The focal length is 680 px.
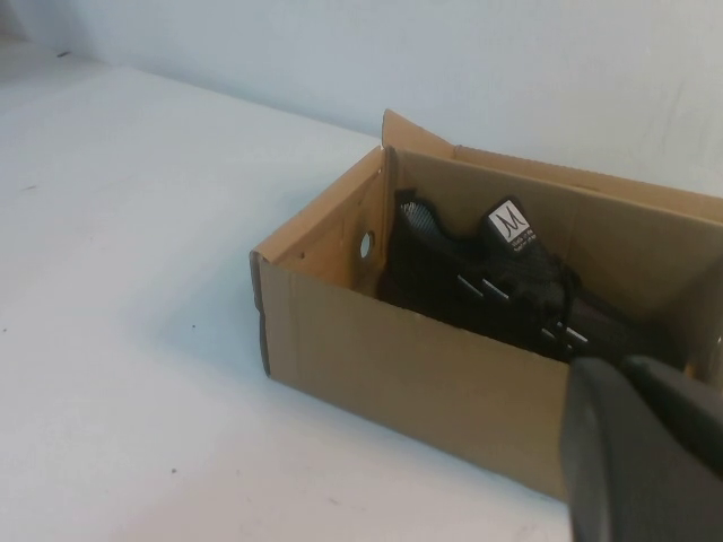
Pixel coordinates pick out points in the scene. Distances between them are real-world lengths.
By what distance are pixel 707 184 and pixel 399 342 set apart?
1.571 ft

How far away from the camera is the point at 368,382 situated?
1.638ft

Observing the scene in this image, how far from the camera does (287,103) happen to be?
3.371 ft

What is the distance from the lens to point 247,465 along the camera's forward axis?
1.620 feet

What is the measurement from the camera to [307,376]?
53.5cm

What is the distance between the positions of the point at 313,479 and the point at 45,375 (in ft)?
0.823

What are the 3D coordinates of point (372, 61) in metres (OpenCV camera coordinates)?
(0.027, -0.287, 0.900)

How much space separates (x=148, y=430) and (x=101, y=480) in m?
0.050

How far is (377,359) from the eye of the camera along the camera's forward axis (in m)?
0.480

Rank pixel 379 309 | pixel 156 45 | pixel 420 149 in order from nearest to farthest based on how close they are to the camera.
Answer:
pixel 379 309 < pixel 420 149 < pixel 156 45

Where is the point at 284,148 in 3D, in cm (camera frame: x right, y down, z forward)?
(-9.1, -17.6, 91.5)

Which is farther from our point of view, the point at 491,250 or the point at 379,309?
the point at 491,250

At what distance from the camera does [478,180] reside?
60.0cm

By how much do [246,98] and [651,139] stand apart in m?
0.599

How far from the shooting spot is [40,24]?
4.149 feet

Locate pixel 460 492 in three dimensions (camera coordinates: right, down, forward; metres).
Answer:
(0.075, 0.149, 0.475)

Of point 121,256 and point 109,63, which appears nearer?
point 121,256

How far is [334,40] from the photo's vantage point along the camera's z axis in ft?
3.000

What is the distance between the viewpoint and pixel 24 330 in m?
0.616

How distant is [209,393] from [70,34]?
0.949m

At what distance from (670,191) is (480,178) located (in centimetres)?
23.4

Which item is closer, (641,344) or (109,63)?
(641,344)

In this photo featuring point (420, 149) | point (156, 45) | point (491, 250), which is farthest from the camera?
point (156, 45)
